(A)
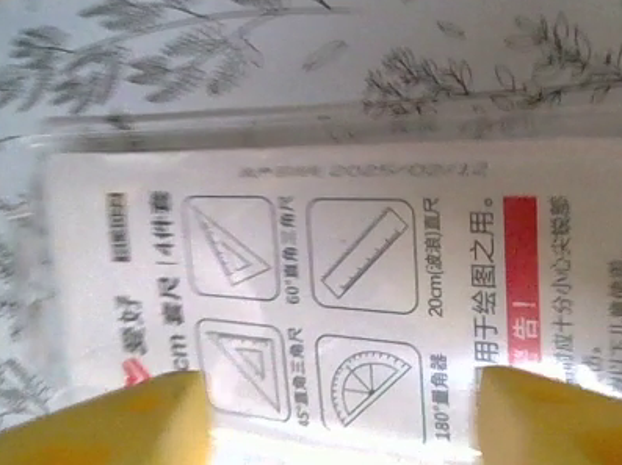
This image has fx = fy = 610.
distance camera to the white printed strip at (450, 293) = 12.7 cm
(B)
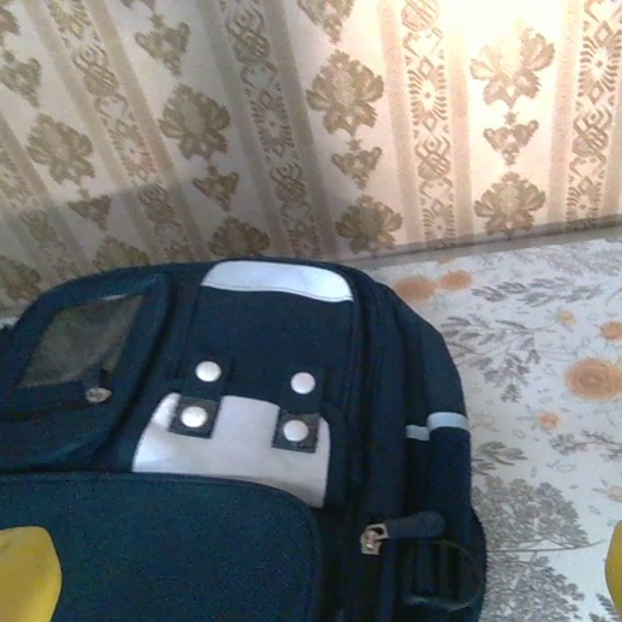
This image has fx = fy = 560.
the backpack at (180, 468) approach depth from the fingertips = 17.2 cm
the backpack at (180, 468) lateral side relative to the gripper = left
